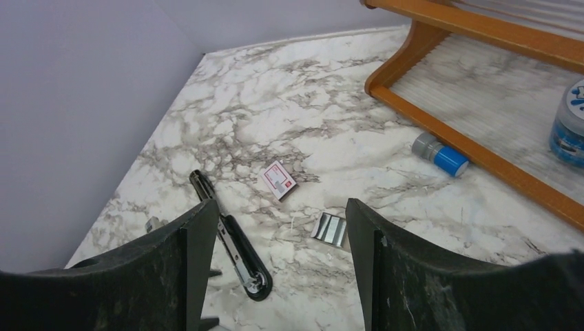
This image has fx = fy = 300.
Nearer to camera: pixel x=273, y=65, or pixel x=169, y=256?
pixel x=169, y=256
